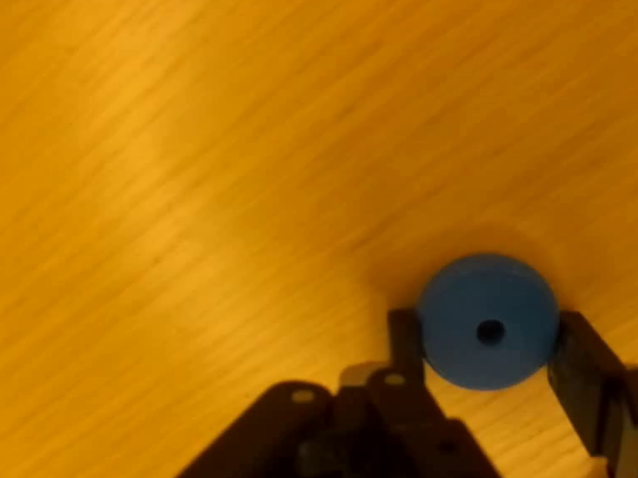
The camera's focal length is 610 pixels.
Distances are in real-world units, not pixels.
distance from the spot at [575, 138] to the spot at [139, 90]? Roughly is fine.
They're about 11 centimetres apart.
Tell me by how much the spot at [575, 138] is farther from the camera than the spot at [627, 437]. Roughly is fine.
About 4 centimetres further away.
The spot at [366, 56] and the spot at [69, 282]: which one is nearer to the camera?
Pretty sure it's the spot at [366, 56].
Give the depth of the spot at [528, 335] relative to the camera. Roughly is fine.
Roughly 15 centimetres.
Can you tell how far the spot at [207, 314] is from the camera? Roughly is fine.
17 centimetres, roughly.
